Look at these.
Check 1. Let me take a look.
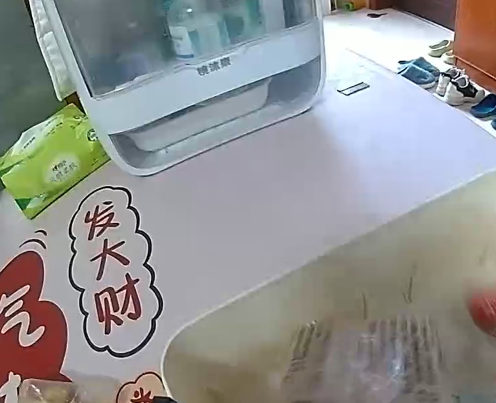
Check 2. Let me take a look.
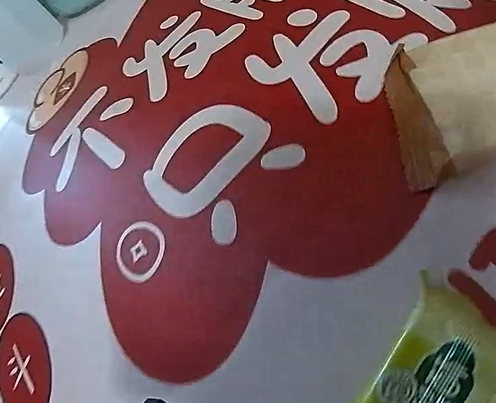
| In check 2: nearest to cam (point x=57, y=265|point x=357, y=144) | Point x=357, y=144. |
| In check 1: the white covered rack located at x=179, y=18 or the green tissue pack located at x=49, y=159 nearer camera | The white covered rack. |
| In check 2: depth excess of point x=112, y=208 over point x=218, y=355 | 5.5 cm. |
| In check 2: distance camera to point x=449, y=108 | 12.7 cm. |
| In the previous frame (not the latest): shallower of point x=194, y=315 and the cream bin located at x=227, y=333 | The cream bin located at x=227, y=333. |
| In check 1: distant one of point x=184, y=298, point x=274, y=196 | Point x=274, y=196. |
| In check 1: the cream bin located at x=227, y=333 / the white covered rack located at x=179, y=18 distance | 28.0 cm. |
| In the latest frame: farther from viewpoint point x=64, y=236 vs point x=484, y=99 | Point x=64, y=236. |
